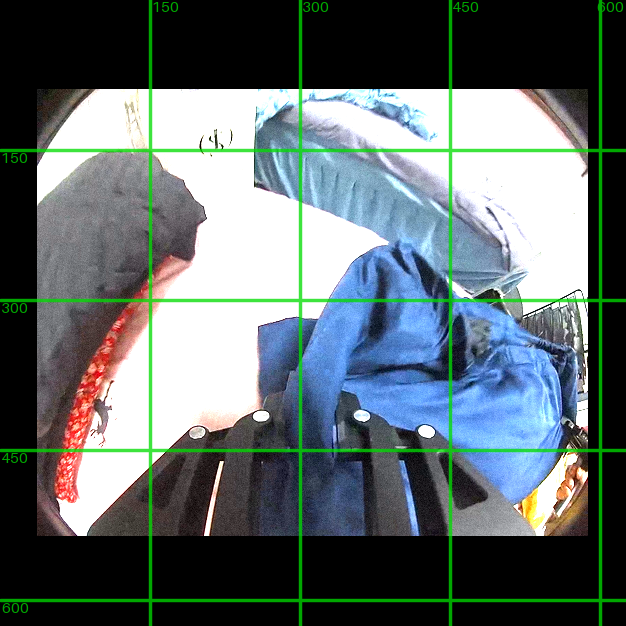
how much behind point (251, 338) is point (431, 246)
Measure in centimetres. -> 56.5
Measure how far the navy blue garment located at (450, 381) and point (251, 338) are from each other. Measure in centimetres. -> 21.6
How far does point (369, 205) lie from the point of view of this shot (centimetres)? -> 83.8
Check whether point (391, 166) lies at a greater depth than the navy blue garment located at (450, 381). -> Yes
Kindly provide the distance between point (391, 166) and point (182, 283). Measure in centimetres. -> 83.6
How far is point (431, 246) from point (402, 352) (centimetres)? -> 83.8
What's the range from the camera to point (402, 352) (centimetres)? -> 17.1
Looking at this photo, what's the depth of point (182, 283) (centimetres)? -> 22.4
